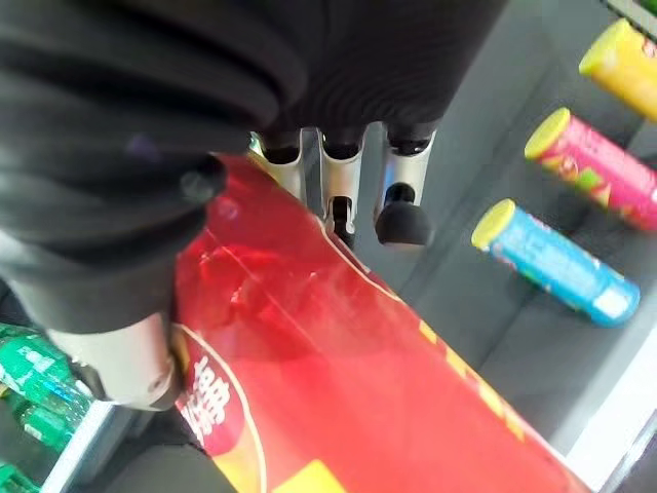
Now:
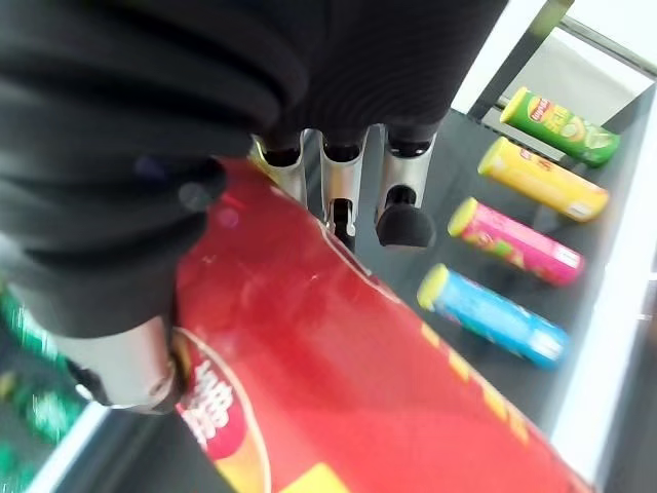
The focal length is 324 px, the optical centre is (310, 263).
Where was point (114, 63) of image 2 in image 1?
on the gripper
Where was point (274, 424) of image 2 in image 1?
moved
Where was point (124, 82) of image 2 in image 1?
on the gripper
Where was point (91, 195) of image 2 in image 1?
on the gripper
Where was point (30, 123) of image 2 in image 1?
on the gripper
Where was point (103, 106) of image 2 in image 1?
on the gripper
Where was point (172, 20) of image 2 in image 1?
on the gripper
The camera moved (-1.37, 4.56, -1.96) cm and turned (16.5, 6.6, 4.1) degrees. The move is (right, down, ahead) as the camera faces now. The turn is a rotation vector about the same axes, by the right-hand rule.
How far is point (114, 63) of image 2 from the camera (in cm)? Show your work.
Match in image 1: it moves with the camera, so can't triangulate
Depth by eye ~ 3.8 cm
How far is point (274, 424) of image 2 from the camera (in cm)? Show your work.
Match in image 1: it moved, so can't triangulate
Depth by eye ~ 8.1 cm
